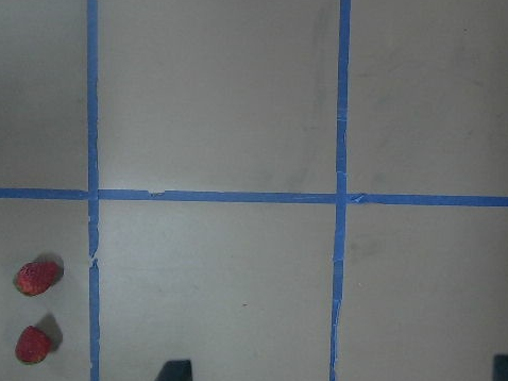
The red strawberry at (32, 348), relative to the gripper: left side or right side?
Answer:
left
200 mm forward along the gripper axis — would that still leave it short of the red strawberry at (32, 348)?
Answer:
yes
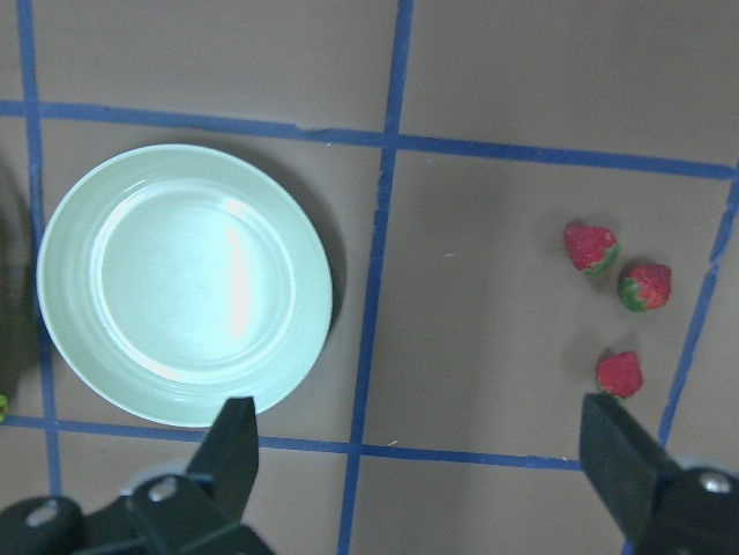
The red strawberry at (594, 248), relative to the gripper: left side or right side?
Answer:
right
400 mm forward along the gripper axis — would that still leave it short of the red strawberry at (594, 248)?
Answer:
no
